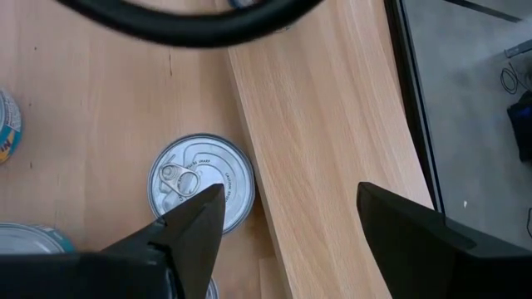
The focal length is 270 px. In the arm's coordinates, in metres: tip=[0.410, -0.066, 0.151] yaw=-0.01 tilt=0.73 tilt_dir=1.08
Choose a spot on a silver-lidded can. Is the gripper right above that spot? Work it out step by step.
Silver-lidded can: pixel (202, 161)
Going straight down, the gripper lands at: (211, 211)
Gap right in the picture ≈ -0.016 m
Gap up in the picture ≈ 0.039 m
Picture right, in the arm's axes = (cos(yaw), sin(yaw)) = (cos(-0.01), sin(-0.01)) = (1.000, -0.010)
Picture up, in the arm's axes = (-sin(yaw), cos(yaw)) = (0.010, 1.000)
Move = gap right * picture right + gap up * picture up = -0.016 * (1.000, -0.010) + 0.039 * (0.010, 1.000) = (-0.016, 0.039) m
Goal = tip + move = (0.410, -0.066) + (-0.016, 0.039) = (0.394, -0.027) m
Distance to move = sqrt((-0.016)^2 + 0.039^2) = 0.042 m
Lined up (within 0.02 m)? 0.042 >= 0.02, so no
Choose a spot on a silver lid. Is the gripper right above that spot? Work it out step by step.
Silver lid: pixel (22, 240)
Going straight down, the gripper lands at: (211, 211)
Gap right in the picture ≈ -0.124 m
Gap up in the picture ≈ -0.022 m
Picture right, in the arm's axes = (cos(yaw), sin(yaw)) = (cos(-0.01), sin(-0.01)) = (1.000, -0.010)
Picture up, in the arm's axes = (-sin(yaw), cos(yaw)) = (0.010, 1.000)
Move = gap right * picture right + gap up * picture up = -0.124 * (1.000, -0.010) + (-0.022) * (0.010, 1.000) = (-0.124, -0.021) m
Goal = tip + move = (0.410, -0.066) + (-0.124, -0.021) = (0.286, -0.087) m
Distance to move = sqrt((-0.124)^2 + (-0.021)^2) = 0.126 m
Lined up (within 0.02 m)? 0.126 >= 0.02, so no
